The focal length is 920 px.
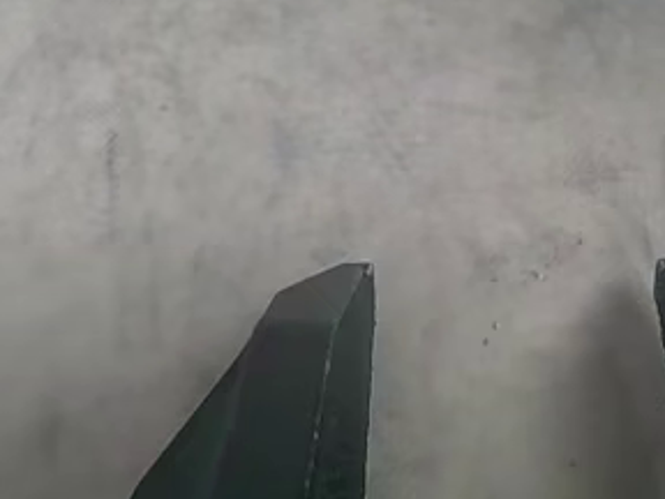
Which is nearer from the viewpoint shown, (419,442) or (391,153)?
(419,442)

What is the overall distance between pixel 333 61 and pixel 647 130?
43 millimetres

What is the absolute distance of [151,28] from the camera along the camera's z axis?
12.7cm

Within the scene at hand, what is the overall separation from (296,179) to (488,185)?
2.4cm

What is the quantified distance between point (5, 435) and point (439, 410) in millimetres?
44

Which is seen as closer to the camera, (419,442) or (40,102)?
(419,442)

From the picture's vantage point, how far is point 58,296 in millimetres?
105

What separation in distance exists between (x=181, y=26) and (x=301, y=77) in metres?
0.019

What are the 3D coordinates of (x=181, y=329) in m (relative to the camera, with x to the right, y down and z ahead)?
(-0.016, 0.009, 0.101)

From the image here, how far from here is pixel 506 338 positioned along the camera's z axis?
0.100 metres

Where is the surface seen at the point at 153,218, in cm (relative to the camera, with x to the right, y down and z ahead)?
(-2.1, -0.4, 11.0)

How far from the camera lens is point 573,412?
0.309ft

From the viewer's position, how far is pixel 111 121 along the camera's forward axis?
0.388ft

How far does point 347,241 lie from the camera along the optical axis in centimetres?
10.7

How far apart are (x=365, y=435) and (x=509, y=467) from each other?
1.5 cm

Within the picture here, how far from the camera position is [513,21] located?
12.8 centimetres

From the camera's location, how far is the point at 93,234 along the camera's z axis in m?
0.109

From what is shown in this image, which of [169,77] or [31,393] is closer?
[31,393]

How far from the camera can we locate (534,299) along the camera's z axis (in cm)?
10.2

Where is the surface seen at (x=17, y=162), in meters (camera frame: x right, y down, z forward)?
(-0.039, -0.011, 0.115)

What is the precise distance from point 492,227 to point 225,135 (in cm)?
3.6
